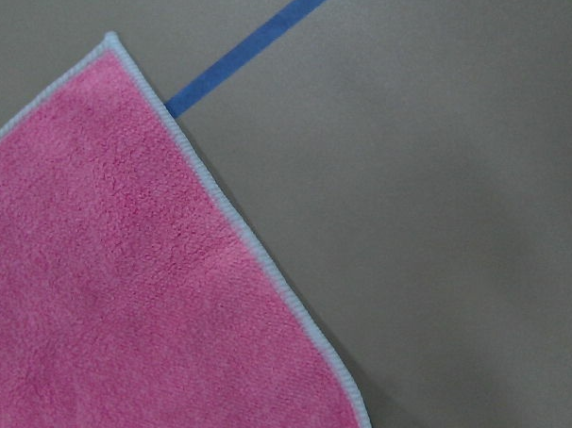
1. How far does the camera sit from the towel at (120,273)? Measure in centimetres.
21.9
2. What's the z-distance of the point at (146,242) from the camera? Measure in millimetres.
217
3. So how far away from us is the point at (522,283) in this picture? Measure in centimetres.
18.2
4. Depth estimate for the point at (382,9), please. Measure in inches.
7.8
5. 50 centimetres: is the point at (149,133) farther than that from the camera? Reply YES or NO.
NO.
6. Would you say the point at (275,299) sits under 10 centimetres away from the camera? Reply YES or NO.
NO.
